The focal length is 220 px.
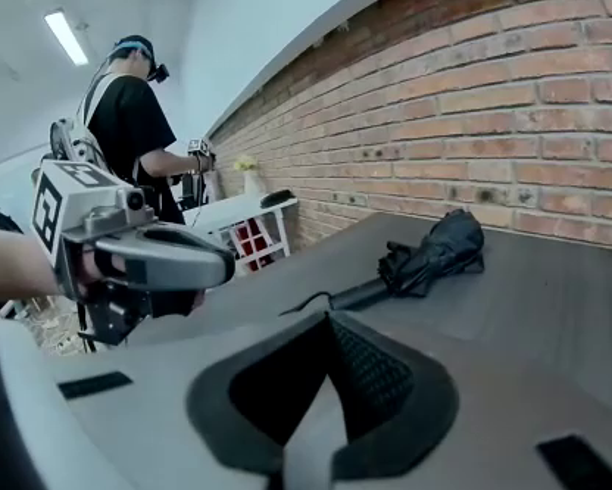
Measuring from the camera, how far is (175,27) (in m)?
1.949

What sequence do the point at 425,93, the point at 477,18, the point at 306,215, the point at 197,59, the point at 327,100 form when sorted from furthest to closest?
the point at 197,59 → the point at 306,215 → the point at 327,100 → the point at 425,93 → the point at 477,18

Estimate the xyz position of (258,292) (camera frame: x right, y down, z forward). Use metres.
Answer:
(-0.107, 0.106, 0.501)

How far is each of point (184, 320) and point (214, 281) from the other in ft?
1.221

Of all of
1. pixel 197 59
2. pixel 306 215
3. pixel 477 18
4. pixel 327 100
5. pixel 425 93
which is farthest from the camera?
pixel 197 59

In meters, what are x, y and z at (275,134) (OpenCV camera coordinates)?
(-0.190, -0.646, 1.207)

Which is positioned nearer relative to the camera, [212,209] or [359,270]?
[359,270]

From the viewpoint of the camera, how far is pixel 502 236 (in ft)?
1.390

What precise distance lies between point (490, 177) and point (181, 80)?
433.3 centimetres

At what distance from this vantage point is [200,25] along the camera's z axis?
139.6 cm

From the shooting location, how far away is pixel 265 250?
1.264 meters

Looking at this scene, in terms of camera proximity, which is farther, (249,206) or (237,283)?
(249,206)

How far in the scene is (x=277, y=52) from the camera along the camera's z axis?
0.689m

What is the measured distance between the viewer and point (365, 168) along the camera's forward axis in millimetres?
749

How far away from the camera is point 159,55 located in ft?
8.347

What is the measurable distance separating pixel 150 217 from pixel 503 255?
0.600m

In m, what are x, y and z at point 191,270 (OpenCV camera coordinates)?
(-0.084, 0.020, 0.158)

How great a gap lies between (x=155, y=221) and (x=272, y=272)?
36.3cm

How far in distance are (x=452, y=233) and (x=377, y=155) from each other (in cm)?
43.0

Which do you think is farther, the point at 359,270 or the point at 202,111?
the point at 202,111

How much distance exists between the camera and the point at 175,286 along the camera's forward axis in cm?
16.2

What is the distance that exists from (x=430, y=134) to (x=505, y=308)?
46.9 centimetres

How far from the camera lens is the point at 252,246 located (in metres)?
1.253
